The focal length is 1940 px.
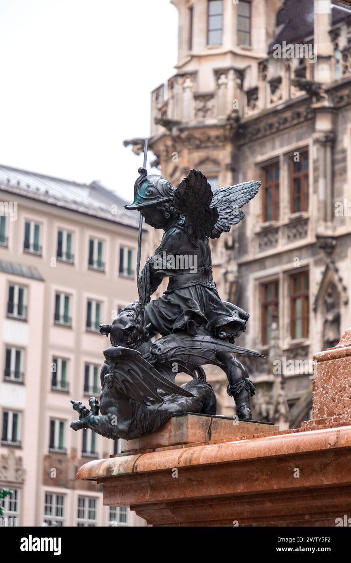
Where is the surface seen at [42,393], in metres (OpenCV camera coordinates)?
(-5.07, 4.30, 73.99)

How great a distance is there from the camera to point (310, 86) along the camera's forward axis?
154ft

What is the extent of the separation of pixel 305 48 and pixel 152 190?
34.4 metres

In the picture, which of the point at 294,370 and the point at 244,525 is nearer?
the point at 244,525

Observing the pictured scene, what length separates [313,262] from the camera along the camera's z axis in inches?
1865

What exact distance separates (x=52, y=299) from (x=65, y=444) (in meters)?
6.06

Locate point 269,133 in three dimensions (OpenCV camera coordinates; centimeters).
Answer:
(245, -387, 5065)

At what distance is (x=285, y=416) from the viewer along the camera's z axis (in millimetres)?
44352

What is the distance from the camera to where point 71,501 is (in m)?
73.6

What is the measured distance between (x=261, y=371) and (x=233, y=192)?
31.7m

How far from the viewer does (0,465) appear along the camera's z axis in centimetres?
7111

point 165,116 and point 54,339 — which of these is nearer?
point 165,116

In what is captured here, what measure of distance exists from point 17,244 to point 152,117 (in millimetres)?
22471

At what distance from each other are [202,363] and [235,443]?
6.97ft

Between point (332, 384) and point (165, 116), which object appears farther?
point (165, 116)

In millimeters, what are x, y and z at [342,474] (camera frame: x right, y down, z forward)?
(945, 1089, 10947)

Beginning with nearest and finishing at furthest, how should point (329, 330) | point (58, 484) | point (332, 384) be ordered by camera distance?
1. point (332, 384)
2. point (329, 330)
3. point (58, 484)

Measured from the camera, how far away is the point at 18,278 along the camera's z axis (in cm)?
7460

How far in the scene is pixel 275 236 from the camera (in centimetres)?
4985

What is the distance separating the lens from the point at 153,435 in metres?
13.8

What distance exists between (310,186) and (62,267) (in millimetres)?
30963

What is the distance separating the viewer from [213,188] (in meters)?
50.9

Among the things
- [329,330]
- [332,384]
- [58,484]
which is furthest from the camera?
[58,484]
